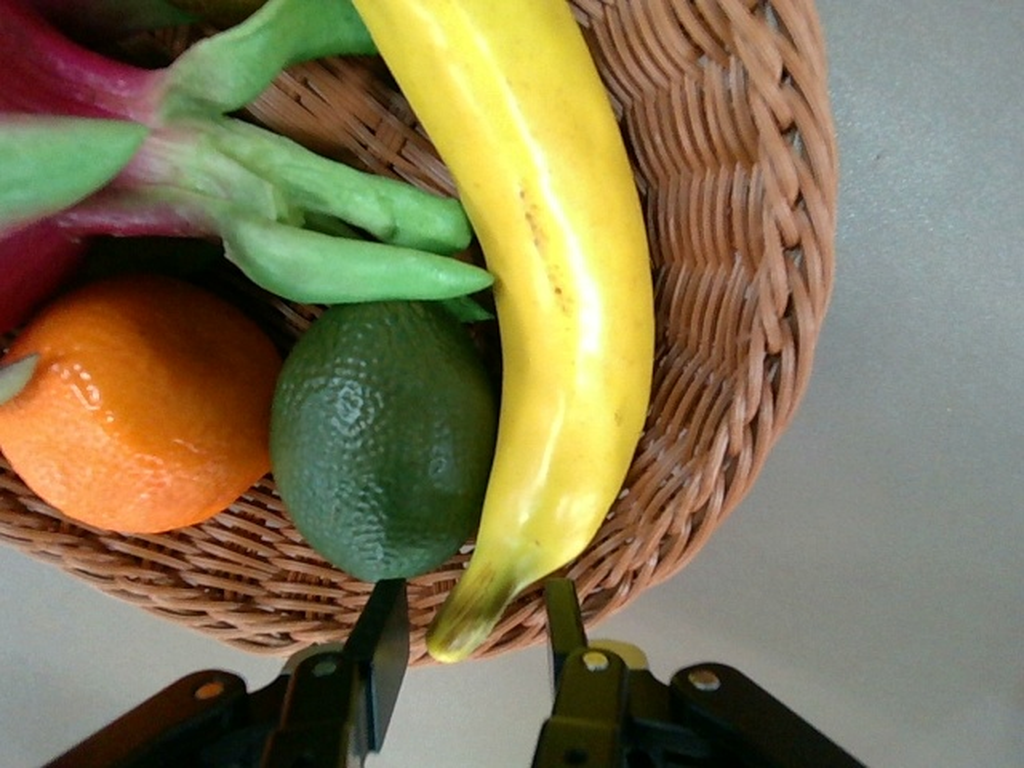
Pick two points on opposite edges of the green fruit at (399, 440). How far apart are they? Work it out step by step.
Actual size ≈ 5.7 cm
Edges: (271, 440), (493, 440)
Size in pixels = 493 - 271 = 222 px
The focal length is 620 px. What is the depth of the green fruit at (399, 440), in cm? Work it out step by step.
Distance = focal length * actual size / size in pixels = 620 * 5.7 / 222 = 15.9 cm
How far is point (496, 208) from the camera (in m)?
0.14
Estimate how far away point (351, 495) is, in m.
0.15
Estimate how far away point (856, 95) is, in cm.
17.3
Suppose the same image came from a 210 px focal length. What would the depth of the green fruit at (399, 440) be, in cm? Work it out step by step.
Distance = focal length * actual size / size in pixels = 210 * 5.7 / 222 = 5.4 cm
